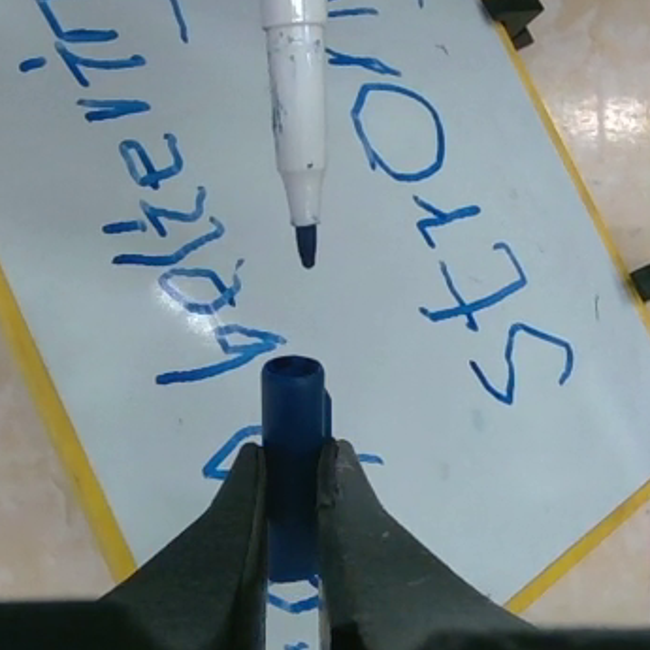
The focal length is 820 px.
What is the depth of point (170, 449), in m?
0.231
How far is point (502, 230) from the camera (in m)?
0.340
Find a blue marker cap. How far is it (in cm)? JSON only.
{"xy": [292, 373], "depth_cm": 13.8}
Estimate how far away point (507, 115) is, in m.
0.366
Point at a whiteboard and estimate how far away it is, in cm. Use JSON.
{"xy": [59, 17], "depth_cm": 25.5}
